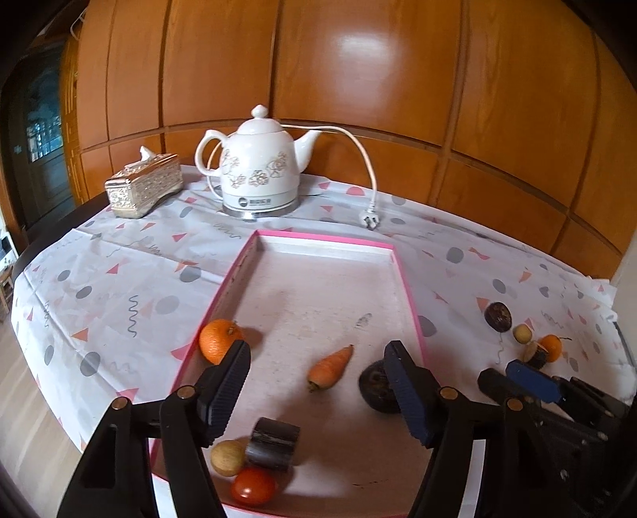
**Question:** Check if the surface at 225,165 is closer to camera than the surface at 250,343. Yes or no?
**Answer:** No

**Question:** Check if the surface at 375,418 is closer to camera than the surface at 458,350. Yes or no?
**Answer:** Yes

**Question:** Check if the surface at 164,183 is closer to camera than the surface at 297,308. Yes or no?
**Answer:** No

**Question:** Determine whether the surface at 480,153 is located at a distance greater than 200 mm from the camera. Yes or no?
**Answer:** Yes

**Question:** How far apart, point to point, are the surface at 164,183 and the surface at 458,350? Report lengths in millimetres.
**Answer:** 614 mm

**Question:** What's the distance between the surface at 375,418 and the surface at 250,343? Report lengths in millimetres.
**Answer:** 125 mm

